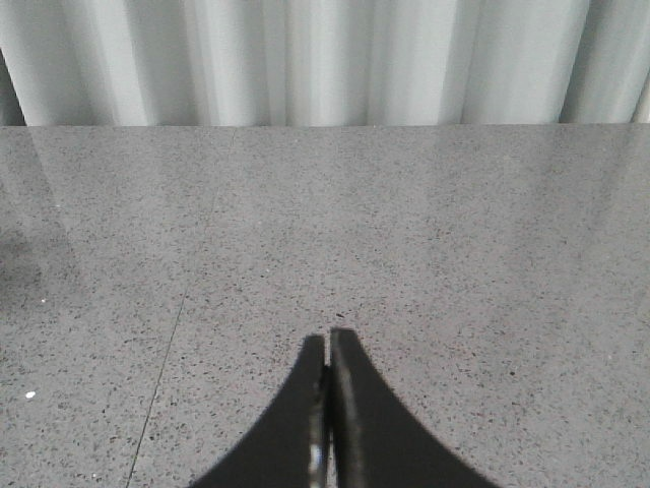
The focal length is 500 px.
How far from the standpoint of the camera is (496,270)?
0.428 m

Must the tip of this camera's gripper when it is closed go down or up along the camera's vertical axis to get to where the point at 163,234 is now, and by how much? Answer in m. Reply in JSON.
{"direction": "up", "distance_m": 0.030}

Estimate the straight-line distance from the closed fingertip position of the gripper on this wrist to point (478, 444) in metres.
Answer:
0.223

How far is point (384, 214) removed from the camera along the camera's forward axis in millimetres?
499

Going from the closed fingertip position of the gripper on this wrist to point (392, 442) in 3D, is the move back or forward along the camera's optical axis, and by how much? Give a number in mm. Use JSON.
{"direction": "back", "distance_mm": 46}

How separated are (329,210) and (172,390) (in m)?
0.240

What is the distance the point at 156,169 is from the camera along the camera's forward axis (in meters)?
0.573

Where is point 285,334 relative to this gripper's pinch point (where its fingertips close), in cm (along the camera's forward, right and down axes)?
(24.9, -2.9, 4.3)

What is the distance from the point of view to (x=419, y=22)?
61.3 centimetres

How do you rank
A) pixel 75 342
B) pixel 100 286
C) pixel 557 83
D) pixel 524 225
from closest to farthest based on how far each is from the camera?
pixel 75 342
pixel 100 286
pixel 524 225
pixel 557 83

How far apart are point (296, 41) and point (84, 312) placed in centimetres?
41.7

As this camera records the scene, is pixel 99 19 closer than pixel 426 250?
No

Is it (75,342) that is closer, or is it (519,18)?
(75,342)

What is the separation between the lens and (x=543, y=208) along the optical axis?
20.00 inches

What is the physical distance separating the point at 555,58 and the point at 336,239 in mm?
408

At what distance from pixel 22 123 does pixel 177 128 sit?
0.221m

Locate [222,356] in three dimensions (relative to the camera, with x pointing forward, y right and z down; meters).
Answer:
(0.350, -0.069, 0.086)

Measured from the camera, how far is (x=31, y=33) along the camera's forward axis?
0.611 meters

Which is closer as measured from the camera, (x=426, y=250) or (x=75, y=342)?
(x=75, y=342)

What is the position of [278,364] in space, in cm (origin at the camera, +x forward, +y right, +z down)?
(34.4, -3.0, 9.1)

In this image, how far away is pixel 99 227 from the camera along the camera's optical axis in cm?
47.8

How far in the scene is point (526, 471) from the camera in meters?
0.285

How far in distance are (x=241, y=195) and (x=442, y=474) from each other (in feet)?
1.571

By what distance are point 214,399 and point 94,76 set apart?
1.667 feet

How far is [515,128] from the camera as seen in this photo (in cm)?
66.8

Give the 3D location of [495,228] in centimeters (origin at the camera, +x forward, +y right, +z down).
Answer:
(48.0, 16.6, -0.4)

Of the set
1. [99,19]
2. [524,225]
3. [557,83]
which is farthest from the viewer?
[557,83]
